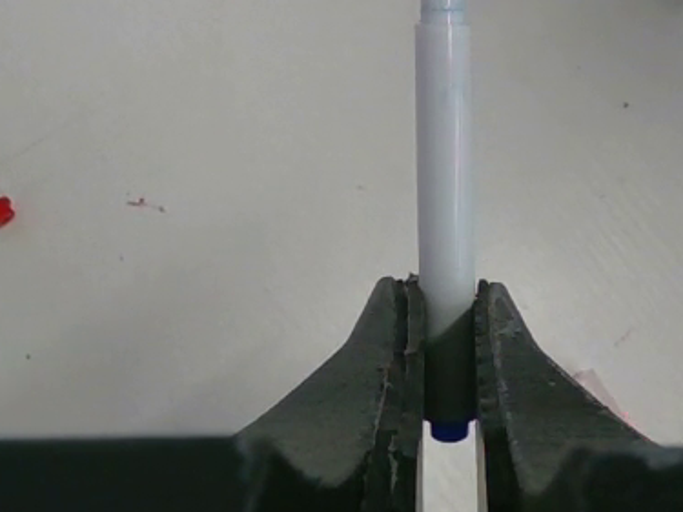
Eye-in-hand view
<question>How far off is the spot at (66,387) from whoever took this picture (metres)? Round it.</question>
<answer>Its depth is about 0.25 m.</answer>
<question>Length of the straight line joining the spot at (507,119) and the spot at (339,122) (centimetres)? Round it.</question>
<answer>I get 6 cm.</answer>
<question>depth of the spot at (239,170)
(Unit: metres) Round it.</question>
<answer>About 0.27 m.</answer>
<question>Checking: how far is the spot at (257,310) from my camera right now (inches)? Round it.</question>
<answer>The depth is 10 in.</answer>
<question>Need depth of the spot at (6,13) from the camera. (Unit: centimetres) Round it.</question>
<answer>It's about 28 cm away.</answer>
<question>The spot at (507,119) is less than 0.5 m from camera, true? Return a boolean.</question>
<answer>True</answer>
